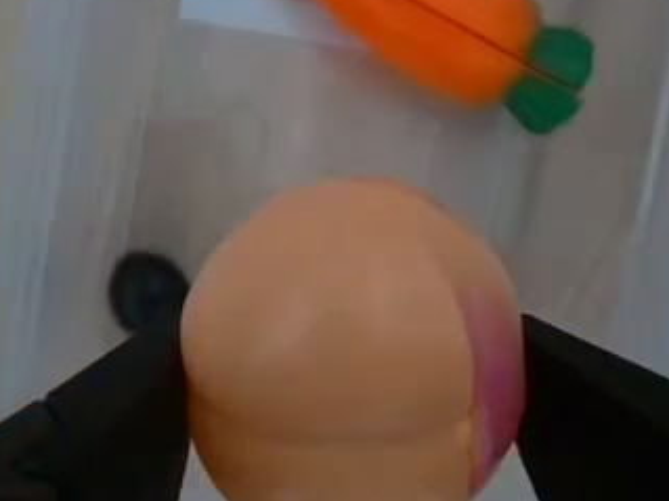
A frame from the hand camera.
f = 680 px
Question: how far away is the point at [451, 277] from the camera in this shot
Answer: 0.086 meters

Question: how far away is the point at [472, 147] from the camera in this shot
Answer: 0.231 meters

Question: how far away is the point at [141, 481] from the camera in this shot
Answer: 0.077 meters

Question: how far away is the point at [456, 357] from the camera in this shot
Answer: 0.082 meters

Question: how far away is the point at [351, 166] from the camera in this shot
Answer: 0.220 meters

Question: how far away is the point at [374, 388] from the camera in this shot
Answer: 0.080 meters

